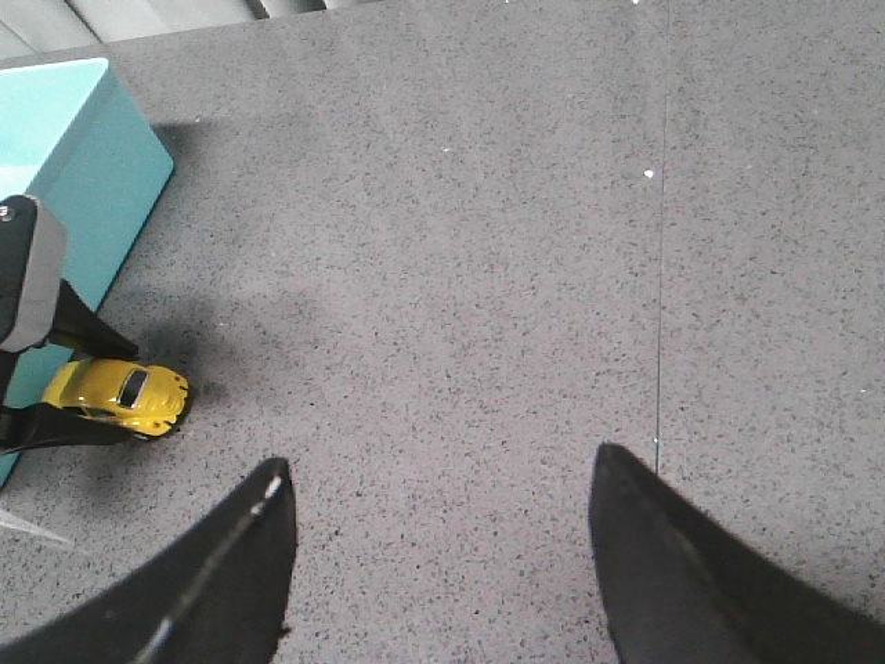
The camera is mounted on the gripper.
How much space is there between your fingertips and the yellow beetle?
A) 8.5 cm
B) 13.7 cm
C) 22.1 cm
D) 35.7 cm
D)
